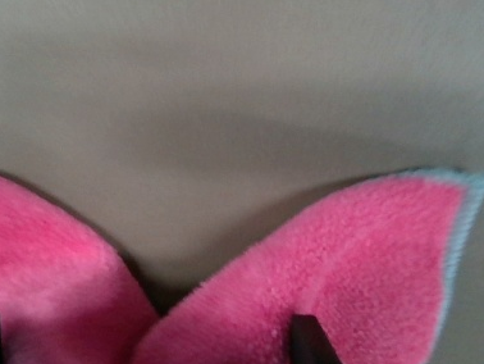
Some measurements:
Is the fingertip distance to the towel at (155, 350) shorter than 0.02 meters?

Yes

